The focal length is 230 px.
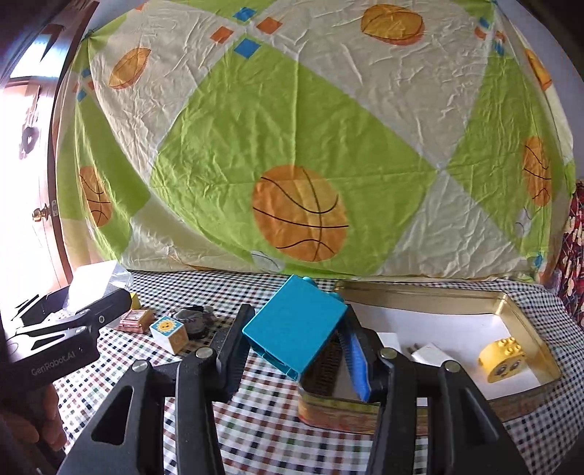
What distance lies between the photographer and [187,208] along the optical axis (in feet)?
1.249

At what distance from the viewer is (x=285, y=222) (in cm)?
35.8

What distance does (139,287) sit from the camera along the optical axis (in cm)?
38.4

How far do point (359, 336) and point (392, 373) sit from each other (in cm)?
2.4

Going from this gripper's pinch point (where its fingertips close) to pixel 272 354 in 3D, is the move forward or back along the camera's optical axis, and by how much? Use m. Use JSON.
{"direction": "back", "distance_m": 0.047}

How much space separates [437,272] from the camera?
360mm

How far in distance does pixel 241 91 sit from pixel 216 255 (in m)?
0.311

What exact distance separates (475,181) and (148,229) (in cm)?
65.5

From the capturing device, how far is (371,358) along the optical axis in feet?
0.233

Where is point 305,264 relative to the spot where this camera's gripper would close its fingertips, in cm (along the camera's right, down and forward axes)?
(1.8, -1.4, 26.4)

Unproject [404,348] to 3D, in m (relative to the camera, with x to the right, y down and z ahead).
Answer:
(0.132, 0.116, 0.228)

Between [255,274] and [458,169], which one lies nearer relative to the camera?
[458,169]

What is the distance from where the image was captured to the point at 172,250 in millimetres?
424

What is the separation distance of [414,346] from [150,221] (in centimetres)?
52.2

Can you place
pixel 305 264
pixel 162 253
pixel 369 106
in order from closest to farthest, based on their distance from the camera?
pixel 369 106, pixel 305 264, pixel 162 253

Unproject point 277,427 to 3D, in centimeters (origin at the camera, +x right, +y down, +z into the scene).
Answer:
(-1.5, 15.3, 15.2)

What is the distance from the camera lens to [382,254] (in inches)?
14.12

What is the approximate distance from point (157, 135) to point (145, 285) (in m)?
0.306

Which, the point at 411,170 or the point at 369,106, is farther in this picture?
the point at 411,170

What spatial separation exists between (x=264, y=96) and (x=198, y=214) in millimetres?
235

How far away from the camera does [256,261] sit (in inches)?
16.75

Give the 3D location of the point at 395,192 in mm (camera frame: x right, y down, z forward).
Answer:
(160, -93, 320)

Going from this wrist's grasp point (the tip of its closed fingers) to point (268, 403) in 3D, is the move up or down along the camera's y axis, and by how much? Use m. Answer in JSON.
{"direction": "down", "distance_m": 0.108}

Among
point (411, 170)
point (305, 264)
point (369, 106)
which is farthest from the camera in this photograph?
point (305, 264)

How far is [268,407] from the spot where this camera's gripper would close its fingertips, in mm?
121

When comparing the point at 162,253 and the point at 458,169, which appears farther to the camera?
the point at 162,253

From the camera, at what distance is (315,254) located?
1.222 feet
